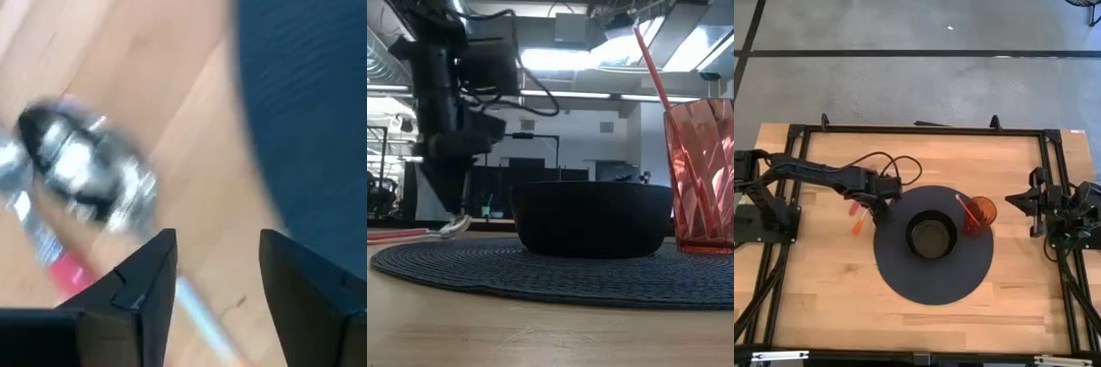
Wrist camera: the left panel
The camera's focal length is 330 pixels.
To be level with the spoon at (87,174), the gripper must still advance 4.2 cm.
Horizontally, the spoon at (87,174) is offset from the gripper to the left.
